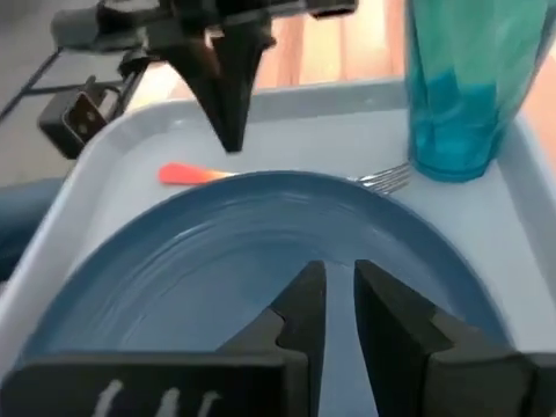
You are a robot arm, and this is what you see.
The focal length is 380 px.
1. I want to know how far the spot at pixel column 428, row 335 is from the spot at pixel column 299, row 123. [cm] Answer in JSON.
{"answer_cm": 28.3}
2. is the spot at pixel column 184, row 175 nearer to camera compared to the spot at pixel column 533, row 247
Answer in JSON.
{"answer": false}
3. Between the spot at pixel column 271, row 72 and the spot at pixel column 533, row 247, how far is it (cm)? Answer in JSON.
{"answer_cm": 28.9}
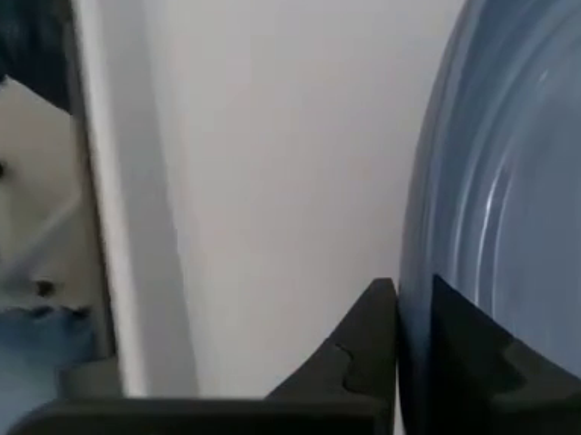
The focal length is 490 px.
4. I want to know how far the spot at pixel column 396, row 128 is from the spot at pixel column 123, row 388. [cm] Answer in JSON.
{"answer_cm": 15.7}
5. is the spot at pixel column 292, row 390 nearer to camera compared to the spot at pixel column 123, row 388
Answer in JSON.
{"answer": true}
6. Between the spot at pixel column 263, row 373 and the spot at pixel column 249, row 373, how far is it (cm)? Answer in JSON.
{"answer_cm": 0.6}
